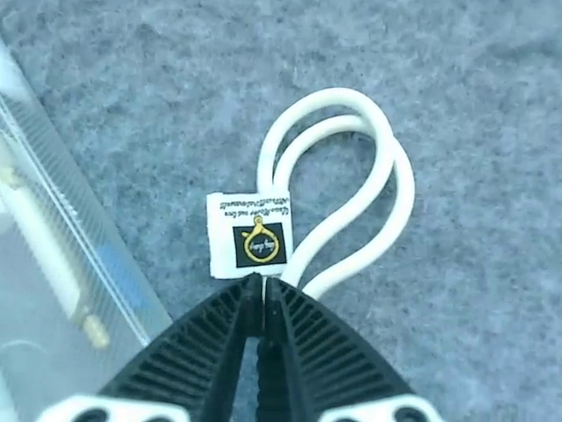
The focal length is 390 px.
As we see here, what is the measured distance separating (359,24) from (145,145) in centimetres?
9.4

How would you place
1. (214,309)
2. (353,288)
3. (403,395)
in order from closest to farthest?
(403,395)
(214,309)
(353,288)

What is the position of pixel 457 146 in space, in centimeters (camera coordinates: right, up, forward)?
(5.8, 2.3, 13.8)

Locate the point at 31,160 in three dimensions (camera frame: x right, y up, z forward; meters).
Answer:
(-0.101, 0.020, 0.155)

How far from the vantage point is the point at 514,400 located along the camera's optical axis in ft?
0.406

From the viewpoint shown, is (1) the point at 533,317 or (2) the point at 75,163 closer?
(1) the point at 533,317

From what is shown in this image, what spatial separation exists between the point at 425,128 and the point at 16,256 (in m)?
0.160

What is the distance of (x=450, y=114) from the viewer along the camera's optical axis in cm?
14.1

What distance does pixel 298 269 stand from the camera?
13.2cm

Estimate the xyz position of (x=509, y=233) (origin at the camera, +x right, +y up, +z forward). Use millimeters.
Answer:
(72, -7, 132)

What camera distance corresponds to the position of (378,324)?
13.2cm

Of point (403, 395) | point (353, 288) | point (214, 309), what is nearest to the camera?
point (403, 395)

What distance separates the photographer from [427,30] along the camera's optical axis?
0.482 feet

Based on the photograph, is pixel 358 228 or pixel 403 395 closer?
pixel 403 395

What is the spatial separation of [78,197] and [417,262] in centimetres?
12.7

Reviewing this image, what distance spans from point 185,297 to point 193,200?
3.5 centimetres

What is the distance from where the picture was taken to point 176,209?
0.483 ft

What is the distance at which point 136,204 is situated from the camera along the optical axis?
14.9cm

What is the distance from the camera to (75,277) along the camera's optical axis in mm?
143

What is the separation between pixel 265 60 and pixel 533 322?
0.130 metres

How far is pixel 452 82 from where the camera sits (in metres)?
0.142

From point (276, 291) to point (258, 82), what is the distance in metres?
0.081
